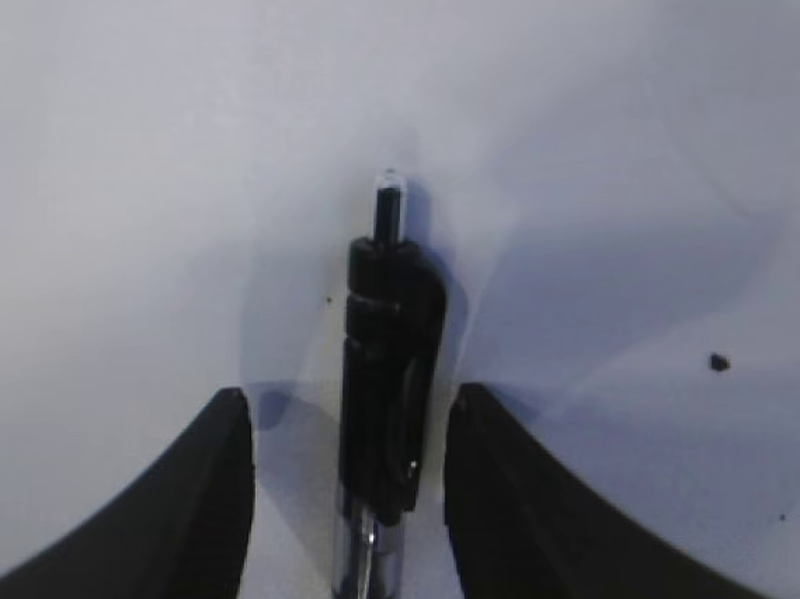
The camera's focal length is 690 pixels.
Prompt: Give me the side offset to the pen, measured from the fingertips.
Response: right 0.5 cm

